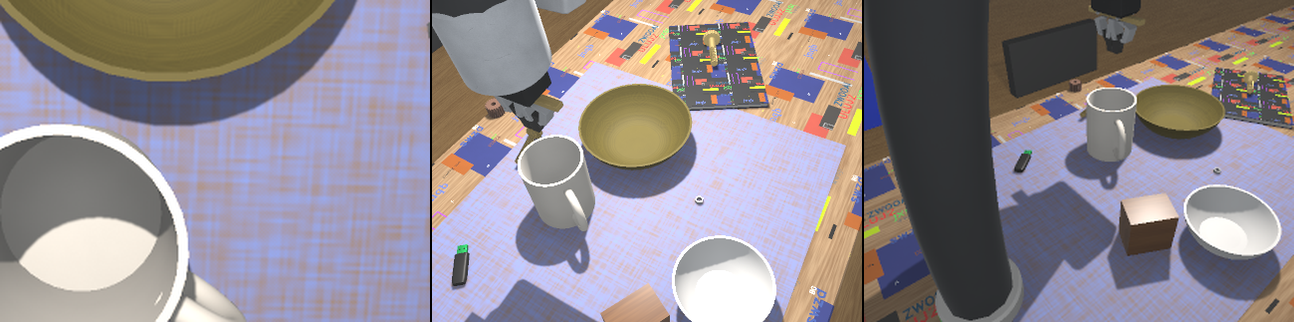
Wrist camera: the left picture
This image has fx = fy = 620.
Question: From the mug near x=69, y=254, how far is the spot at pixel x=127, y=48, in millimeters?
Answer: 93 millimeters

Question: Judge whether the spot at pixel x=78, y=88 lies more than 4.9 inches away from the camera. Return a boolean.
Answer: True

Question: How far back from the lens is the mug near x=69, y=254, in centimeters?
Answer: 26.8 centimeters

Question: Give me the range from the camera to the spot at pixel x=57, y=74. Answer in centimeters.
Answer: 26.7 centimeters

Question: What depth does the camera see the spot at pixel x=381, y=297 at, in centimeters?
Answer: 29.4 centimeters

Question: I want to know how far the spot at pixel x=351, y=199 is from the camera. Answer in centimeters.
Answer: 28.9 centimeters

